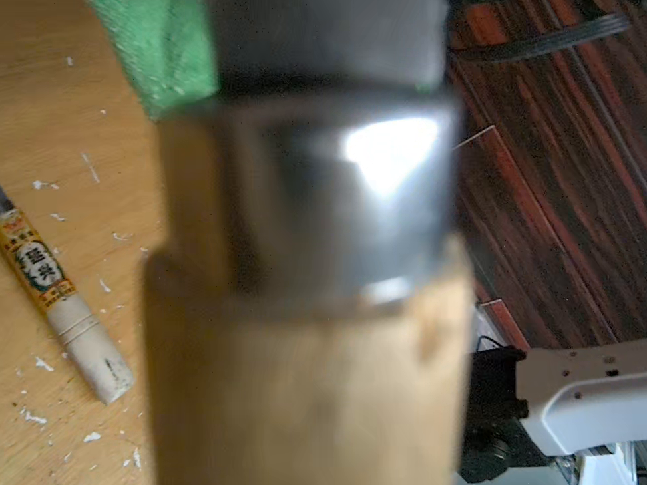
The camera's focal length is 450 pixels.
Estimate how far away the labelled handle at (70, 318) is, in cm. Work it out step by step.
Real size ≈ 12.7 cm
Endpoints: (2, 213), (121, 395)
Apparent size = √((121 − 2)² + (395 − 213)²) = 217 px
Distance from the camera = focal length × real size / apparent size = 450 × 12.7 / 217 = 26.3 cm
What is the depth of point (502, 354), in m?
0.36
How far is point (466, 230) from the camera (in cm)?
65.3
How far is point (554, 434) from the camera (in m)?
0.32
